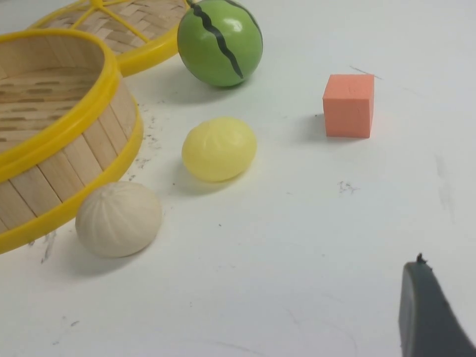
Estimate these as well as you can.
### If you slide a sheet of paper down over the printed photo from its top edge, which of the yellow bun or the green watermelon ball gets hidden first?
the green watermelon ball

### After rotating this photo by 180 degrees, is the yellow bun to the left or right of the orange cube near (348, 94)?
right

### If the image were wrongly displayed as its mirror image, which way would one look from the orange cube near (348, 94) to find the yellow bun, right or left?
right

